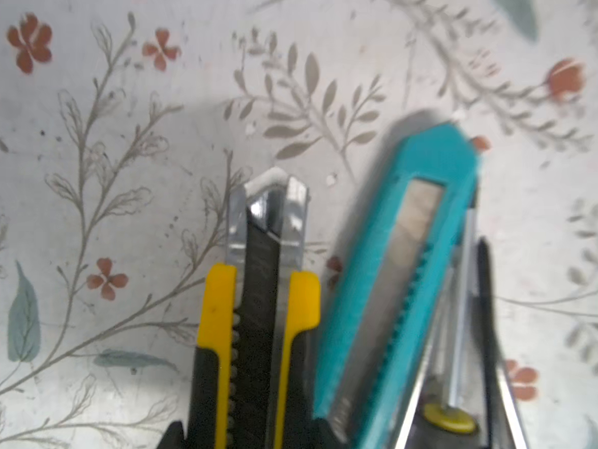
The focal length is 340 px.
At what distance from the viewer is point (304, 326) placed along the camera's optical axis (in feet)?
0.264

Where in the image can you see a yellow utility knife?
(253, 309)

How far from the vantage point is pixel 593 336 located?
130 millimetres

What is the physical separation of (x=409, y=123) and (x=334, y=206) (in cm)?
3.4

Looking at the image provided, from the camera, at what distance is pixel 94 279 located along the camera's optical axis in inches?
4.42

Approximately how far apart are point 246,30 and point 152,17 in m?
0.032

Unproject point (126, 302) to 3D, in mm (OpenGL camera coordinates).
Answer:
(-62, -26, -114)

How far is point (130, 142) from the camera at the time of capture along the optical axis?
11.2cm

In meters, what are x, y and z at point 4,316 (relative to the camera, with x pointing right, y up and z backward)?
(-0.109, -0.032, -0.109)

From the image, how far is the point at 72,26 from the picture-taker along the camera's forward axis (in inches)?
4.25

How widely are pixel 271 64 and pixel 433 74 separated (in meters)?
0.052

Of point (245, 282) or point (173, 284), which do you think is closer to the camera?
point (245, 282)

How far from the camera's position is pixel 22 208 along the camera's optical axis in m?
0.109

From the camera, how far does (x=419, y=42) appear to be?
120 millimetres

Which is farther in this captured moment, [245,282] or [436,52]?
[436,52]

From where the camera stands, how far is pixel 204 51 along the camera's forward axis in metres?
0.113

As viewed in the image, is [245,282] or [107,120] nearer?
[245,282]
